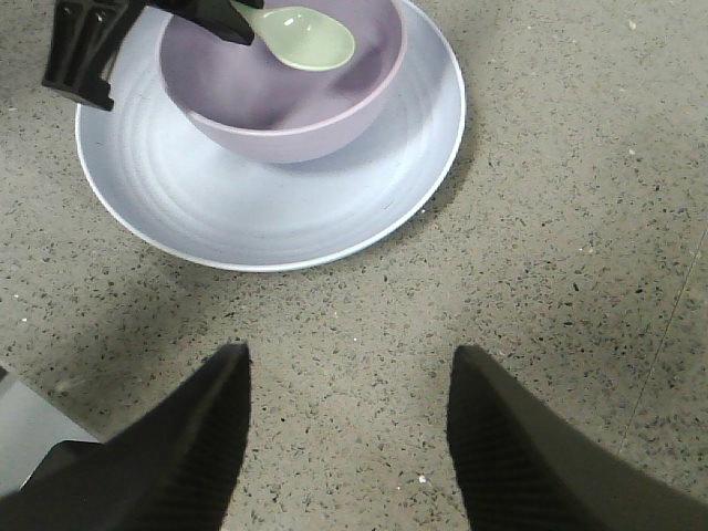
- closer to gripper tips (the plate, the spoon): The plate
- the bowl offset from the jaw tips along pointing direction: 23.9 cm
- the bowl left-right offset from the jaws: Left: 4.6 cm
